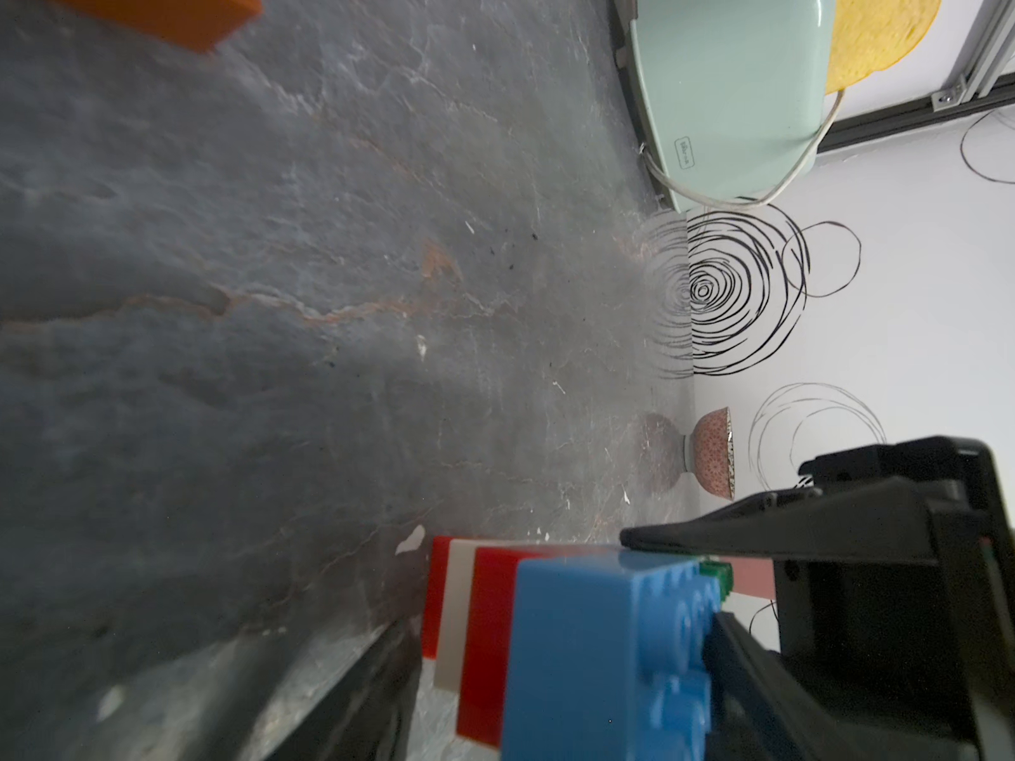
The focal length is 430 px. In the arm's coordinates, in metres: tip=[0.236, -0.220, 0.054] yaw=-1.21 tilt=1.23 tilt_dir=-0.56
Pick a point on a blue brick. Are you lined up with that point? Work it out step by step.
Blue brick: pixel (611, 616)
Spot straight below the gripper: (390, 595)
Error right in the image ~ -0.033 m, after correcting for the viewing angle (in raw pixels, the point is right of the landing spot)
Error up in the image ~ 0.016 m, after correcting for the viewing angle (in raw pixels, the point is below the landing spot)
Image right, in the arm's axes = (cos(yaw), sin(yaw)) = (cos(-1.21), sin(-1.21)) = (0.353, -0.936)
Image up, in the arm's axes = (-sin(yaw), cos(yaw)) = (0.936, 0.353)
Move = error right * image right + error up * image up = -0.033 * (0.353, -0.936) + 0.016 * (0.936, 0.353) = (0.003, 0.037) m
New position = tip + move = (0.236, -0.220) + (0.003, 0.037) = (0.239, -0.183) m
Distance to move = sqrt(0.003**2 + 0.037**2) = 0.037 m
Lined up (within 0.02 m)? 0.037 >= 0.02, so no
